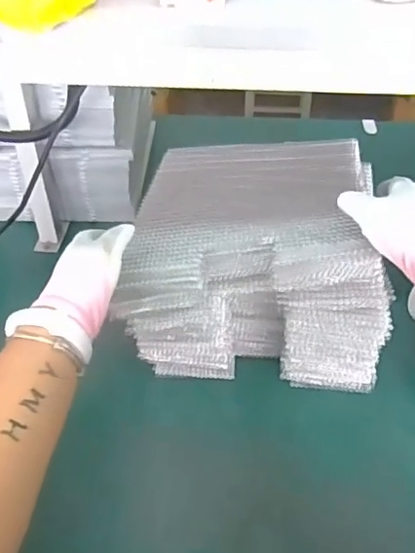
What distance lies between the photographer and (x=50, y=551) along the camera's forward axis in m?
0.48

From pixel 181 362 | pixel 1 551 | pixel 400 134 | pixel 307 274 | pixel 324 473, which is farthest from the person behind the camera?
pixel 400 134

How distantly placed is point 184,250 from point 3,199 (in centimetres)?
46.2

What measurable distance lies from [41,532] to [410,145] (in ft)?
3.12

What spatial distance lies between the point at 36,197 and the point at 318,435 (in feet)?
1.72

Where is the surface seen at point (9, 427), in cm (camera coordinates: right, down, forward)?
(-13.6, 10.4, 38.3)

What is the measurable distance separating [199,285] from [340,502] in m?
0.27

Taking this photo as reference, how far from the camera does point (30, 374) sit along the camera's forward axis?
405 millimetres

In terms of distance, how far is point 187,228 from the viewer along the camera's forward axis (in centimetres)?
61.2

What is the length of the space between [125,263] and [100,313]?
0.10m

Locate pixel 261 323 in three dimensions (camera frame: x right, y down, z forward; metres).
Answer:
(0.066, 0.057, 0.676)

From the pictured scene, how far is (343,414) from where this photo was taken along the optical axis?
26.03 inches

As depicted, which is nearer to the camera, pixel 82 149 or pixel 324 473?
pixel 324 473

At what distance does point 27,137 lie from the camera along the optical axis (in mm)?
765

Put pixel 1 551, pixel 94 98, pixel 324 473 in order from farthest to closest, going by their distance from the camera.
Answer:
pixel 94 98
pixel 324 473
pixel 1 551

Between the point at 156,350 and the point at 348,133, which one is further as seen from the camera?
the point at 348,133

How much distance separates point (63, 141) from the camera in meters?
0.82

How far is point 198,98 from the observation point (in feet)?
8.07

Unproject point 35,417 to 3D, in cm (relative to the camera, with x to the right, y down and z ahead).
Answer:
(-12.3, 10.1, 40.0)

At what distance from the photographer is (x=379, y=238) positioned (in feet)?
1.46

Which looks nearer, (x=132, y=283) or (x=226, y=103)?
(x=132, y=283)

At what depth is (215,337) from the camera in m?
0.65

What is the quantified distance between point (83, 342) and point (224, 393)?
0.28 m
